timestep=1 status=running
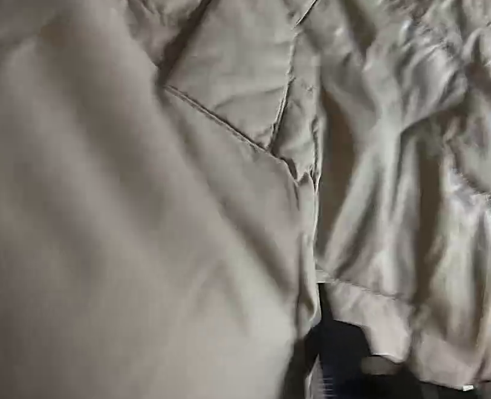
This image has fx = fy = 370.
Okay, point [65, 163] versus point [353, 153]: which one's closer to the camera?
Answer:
That's point [65, 163].
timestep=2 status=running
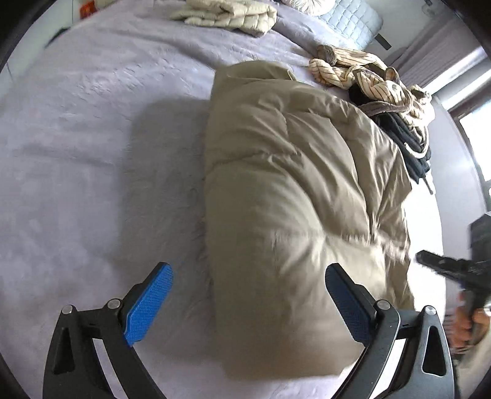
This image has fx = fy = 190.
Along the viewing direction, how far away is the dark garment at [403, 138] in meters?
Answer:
Depth: 0.406 metres.
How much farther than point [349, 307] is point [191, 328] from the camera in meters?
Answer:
About 0.119 metres.
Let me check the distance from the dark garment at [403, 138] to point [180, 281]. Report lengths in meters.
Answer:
Looks like 0.654 metres.
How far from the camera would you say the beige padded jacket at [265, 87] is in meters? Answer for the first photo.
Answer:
About 0.116 metres from the camera.
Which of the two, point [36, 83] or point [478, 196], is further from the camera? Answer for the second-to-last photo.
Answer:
Point [478, 196] is further.
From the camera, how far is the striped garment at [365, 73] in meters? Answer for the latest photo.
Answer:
The depth is 0.389 metres.
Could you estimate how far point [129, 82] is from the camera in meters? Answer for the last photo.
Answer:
Depth: 0.280 metres.
